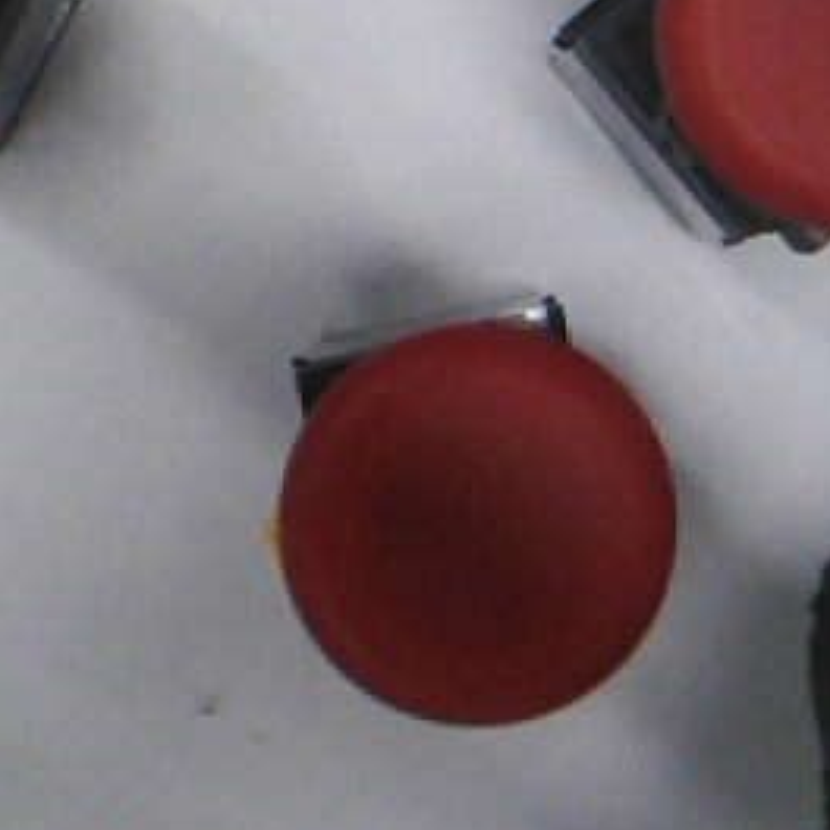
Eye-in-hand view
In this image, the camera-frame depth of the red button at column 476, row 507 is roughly 146 millimeters.
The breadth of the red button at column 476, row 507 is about 37 millimeters.
